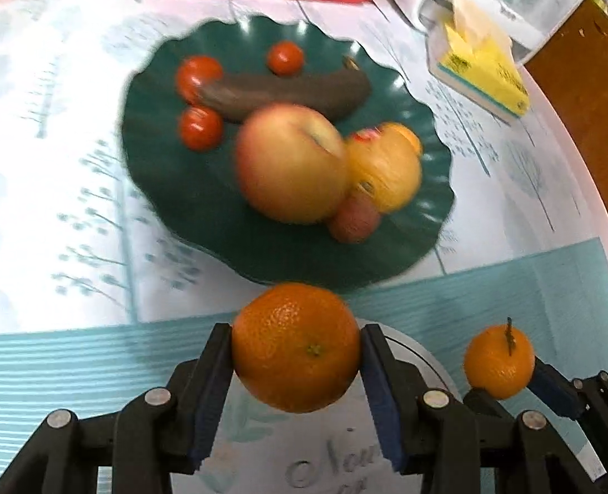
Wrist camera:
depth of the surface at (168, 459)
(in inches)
2.4 inches

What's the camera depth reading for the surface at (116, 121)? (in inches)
7.7 inches

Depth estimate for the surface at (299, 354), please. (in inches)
3.9 inches

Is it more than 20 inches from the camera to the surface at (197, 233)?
no

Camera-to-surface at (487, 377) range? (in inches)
5.5 inches

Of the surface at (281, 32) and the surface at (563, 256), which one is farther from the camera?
the surface at (563, 256)

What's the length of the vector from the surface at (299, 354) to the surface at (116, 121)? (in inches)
7.8 inches

